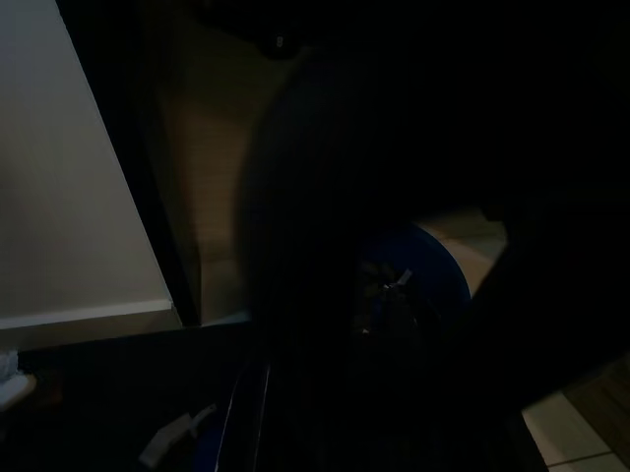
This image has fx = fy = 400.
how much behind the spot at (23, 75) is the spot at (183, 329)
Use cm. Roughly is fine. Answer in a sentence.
The front-to-back separation from the spot at (23, 75) back to the spot at (183, 329) is 32 centimetres.
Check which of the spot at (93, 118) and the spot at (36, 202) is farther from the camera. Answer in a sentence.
Between the spot at (93, 118) and the spot at (36, 202), the one lying at greater depth is the spot at (36, 202).
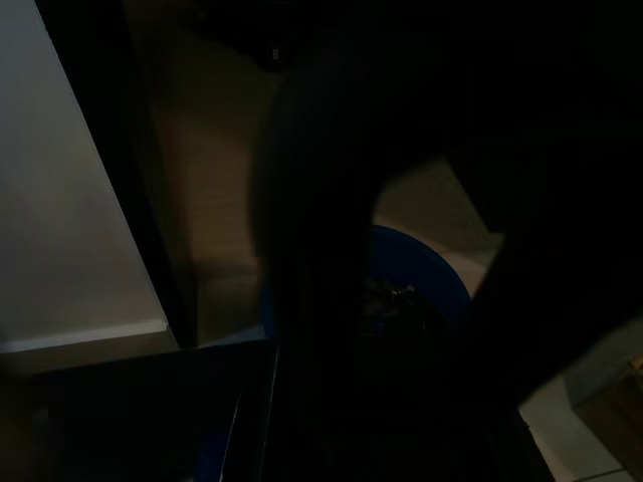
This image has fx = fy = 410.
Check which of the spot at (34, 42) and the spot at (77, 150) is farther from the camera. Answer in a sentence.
Between the spot at (34, 42) and the spot at (77, 150), the one lying at greater depth is the spot at (77, 150).
